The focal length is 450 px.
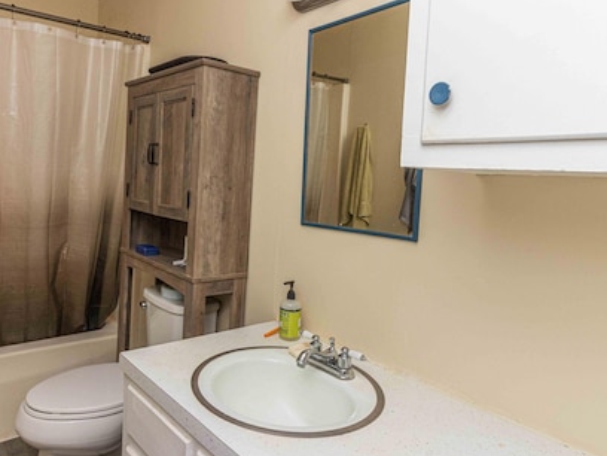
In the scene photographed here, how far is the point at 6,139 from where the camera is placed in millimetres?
1781

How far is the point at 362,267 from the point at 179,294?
30.1 inches

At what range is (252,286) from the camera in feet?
5.19

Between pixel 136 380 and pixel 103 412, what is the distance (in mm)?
564

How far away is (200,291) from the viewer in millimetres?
1471

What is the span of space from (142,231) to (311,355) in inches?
43.3

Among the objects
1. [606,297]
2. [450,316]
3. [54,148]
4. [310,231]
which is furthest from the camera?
[54,148]

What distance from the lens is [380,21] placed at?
1189mm

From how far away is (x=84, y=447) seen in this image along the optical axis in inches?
57.2

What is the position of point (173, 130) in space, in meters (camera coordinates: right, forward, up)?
(-0.47, 1.53, 0.35)

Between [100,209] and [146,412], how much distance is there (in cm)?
132

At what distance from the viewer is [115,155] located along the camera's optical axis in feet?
6.91

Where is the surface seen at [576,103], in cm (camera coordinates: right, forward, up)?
(34, 63, 16)

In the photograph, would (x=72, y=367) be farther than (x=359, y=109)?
Yes

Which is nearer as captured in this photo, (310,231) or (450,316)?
(450,316)

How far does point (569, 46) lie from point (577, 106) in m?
0.08

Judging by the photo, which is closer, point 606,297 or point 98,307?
point 606,297

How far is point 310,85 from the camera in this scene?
1.36 metres

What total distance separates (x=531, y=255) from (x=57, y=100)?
193cm

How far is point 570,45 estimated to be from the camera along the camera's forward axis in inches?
24.8

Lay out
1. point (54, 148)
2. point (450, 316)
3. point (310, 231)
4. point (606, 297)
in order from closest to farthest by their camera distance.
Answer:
point (606, 297)
point (450, 316)
point (310, 231)
point (54, 148)

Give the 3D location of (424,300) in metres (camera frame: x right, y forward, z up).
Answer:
(0.29, 1.14, -0.18)

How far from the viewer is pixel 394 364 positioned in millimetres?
1209
